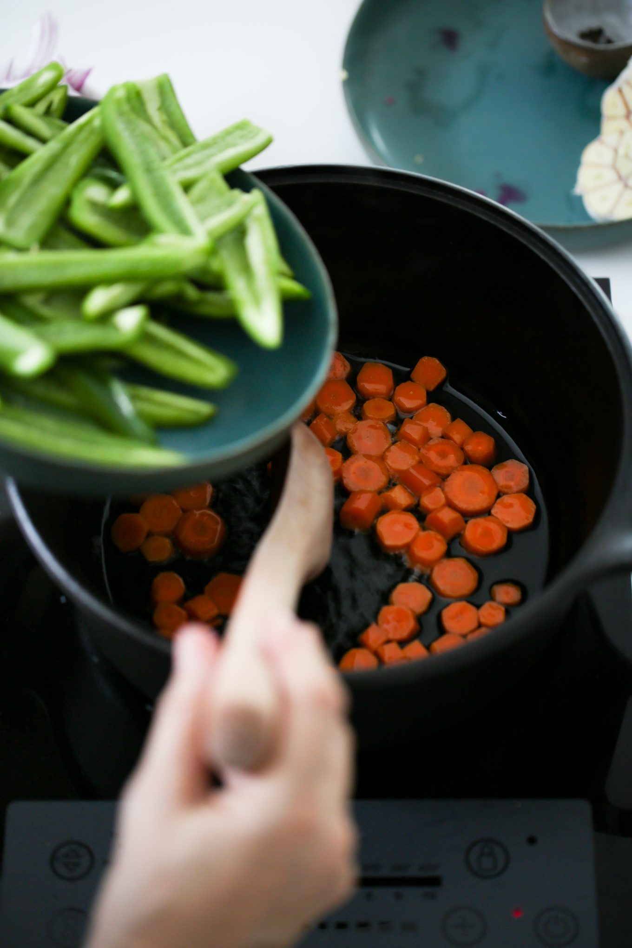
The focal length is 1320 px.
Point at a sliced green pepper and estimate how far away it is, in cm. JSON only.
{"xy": [208, 156], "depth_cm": 53.4}
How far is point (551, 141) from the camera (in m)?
0.764
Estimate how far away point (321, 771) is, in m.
0.383
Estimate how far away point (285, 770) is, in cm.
37.9
